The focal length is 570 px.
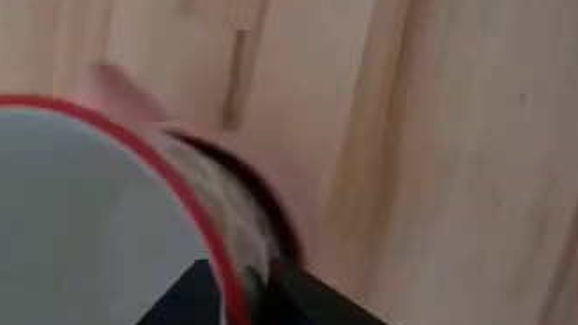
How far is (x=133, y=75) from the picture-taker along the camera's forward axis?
25.5 cm

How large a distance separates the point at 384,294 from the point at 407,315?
1.3cm

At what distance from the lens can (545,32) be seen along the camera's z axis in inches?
9.28

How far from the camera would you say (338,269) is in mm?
254

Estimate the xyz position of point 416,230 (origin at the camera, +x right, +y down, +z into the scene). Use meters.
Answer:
(0.052, 0.029, 0.249)

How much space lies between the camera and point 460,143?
0.798ft

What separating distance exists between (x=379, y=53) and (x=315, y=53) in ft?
0.08

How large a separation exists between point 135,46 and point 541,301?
0.663 ft

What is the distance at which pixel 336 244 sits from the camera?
253mm

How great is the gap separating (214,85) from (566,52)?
137 millimetres

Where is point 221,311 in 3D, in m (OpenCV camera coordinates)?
(-0.011, 0.023, 0.087)

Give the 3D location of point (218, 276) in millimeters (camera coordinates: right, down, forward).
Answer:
(-12, 19, 94)

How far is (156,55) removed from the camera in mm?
253

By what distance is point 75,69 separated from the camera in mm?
258

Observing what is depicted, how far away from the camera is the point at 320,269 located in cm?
25.5

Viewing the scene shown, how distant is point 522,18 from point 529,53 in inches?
0.54

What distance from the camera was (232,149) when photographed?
0.832 ft

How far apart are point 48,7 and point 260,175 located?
4.97 inches
